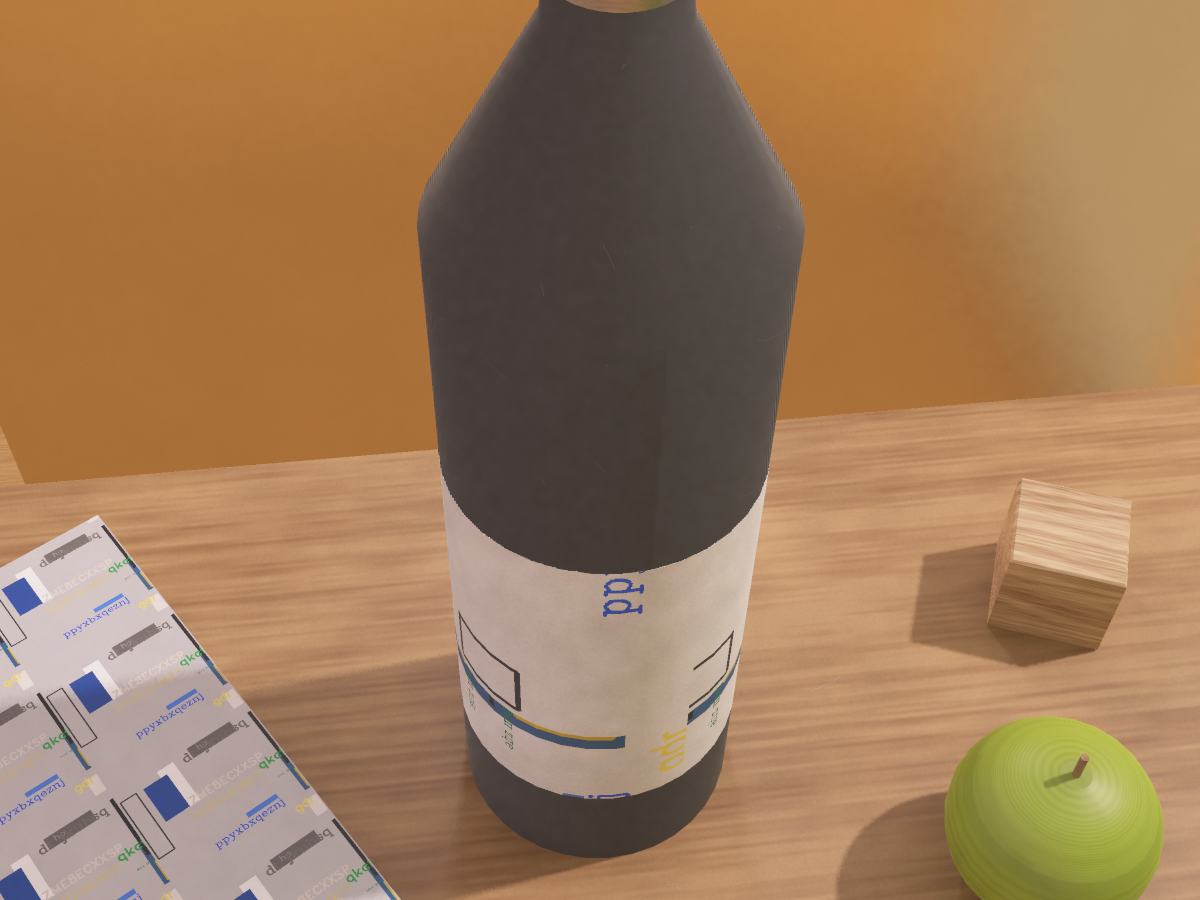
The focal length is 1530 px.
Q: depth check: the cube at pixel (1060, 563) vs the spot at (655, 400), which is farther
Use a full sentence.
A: Of the cube at pixel (1060, 563) and the spot at (655, 400), the more distant from the viewpoint is the cube at pixel (1060, 563).
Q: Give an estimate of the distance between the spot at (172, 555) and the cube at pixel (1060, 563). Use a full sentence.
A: Going straight from the spot at (172, 555) to the cube at pixel (1060, 563) covers 32.1 centimetres.
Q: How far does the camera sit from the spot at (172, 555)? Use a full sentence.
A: From the lens, the spot at (172, 555) is about 57.1 centimetres away.
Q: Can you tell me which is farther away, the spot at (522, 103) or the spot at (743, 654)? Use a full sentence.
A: Comparing the spot at (743, 654) and the spot at (522, 103), the more distant object is the spot at (743, 654).
